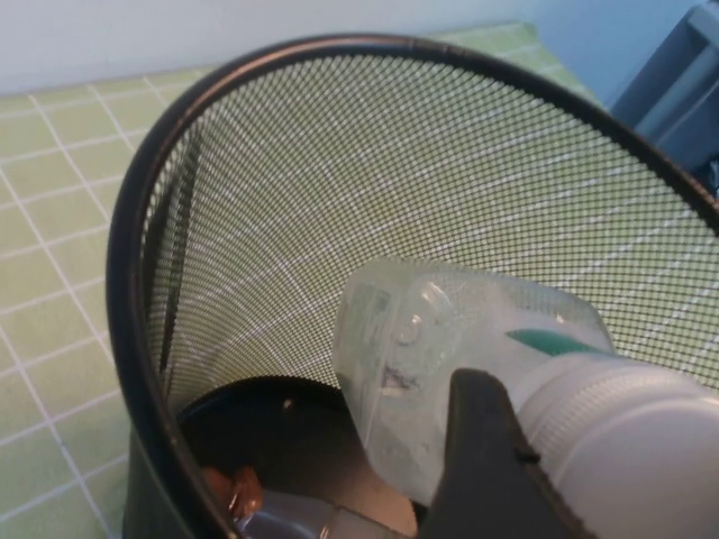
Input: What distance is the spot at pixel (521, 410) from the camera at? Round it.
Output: 12 centimetres
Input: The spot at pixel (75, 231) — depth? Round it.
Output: 49 centimetres
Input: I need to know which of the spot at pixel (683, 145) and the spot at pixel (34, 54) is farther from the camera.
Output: the spot at pixel (683, 145)
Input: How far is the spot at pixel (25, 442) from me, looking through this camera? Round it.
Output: 39 centimetres
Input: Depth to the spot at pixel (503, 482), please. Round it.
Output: 8 centimetres
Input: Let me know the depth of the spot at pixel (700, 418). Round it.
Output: 11 centimetres
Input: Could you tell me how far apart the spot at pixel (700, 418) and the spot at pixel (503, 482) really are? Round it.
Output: 5 centimetres
